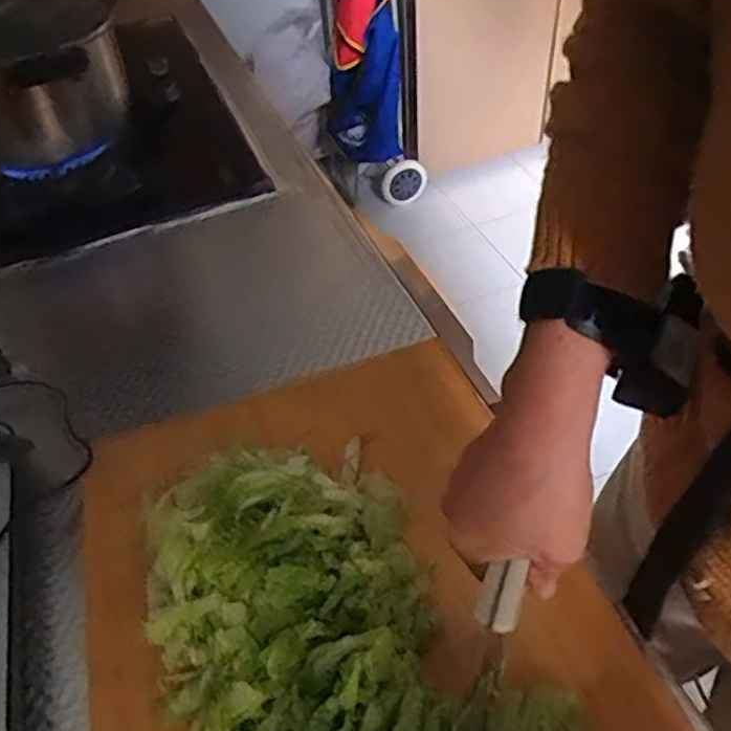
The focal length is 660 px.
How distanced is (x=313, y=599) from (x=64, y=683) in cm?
18.7

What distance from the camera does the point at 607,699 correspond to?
0.392 meters

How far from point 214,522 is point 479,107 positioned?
168.6cm

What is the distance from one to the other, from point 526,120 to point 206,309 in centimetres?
141.7

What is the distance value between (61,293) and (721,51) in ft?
2.398

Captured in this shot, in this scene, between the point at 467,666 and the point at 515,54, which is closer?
the point at 467,666

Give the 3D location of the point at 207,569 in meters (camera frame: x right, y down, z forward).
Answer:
(-0.097, 0.125, 0.406)

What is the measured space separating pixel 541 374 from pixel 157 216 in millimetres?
594

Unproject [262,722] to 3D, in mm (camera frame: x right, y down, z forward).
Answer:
(-55, 189, 357)

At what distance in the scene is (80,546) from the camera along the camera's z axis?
0.493 m

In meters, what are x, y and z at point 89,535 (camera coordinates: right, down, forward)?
(-0.211, 0.130, 0.499)

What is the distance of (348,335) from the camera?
0.814m

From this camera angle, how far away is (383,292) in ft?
2.710

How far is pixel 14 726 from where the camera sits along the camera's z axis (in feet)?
1.354

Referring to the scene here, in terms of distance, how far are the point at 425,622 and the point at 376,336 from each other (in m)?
0.441

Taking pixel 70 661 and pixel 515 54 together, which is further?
pixel 515 54

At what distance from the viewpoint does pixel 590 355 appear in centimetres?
31.5

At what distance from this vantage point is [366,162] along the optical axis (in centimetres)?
183.5

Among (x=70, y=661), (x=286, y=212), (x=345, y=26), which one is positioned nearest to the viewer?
(x=70, y=661)

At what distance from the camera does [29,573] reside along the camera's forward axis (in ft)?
1.534

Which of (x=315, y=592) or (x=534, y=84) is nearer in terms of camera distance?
(x=315, y=592)

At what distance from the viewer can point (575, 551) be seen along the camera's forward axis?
334 millimetres

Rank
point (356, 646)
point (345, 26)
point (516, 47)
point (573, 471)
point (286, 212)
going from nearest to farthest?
point (573, 471) < point (356, 646) < point (286, 212) < point (345, 26) < point (516, 47)
